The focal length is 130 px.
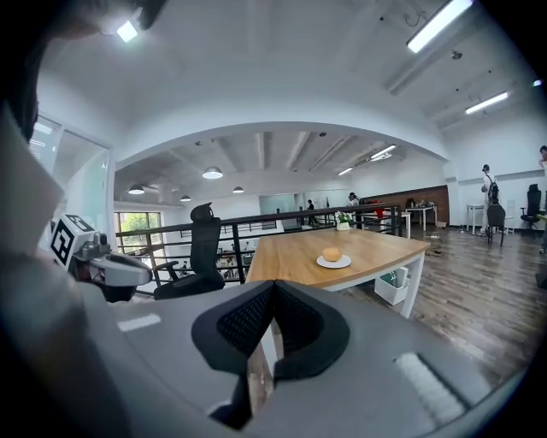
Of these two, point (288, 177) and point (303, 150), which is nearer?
point (303, 150)

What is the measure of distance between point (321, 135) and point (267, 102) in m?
2.065

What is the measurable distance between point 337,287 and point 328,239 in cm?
55.7

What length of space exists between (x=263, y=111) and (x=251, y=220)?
141.8cm

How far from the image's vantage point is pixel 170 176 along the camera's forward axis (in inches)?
192.04

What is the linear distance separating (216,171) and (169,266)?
9.033ft

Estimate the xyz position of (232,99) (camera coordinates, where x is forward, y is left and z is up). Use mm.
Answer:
(1356, 591, 1599)

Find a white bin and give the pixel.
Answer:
(391, 289)

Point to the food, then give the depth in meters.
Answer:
(332, 255), 0.537 meters

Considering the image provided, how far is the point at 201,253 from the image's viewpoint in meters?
1.066

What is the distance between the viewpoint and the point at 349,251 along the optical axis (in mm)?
636

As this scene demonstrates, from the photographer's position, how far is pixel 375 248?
2.007 ft

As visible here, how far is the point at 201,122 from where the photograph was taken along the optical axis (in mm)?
1354

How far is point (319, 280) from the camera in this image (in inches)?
16.48

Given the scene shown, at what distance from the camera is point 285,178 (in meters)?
6.551

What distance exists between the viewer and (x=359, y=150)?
4.592m

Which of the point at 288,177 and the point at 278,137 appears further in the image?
the point at 288,177

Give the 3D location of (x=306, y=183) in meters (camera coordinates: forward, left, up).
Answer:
(6.627, -1.655, 1.750)

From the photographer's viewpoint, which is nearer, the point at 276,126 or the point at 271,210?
the point at 276,126
